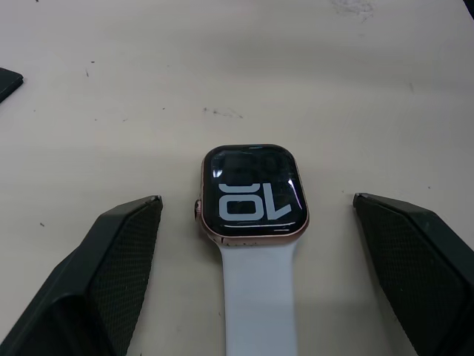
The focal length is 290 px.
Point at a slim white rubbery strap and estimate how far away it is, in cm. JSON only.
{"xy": [261, 329], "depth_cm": 8.0}
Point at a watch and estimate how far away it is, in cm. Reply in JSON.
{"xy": [250, 209], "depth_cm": 9.1}
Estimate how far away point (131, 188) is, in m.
0.112
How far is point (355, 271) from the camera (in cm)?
9.7
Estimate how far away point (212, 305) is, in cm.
9.1
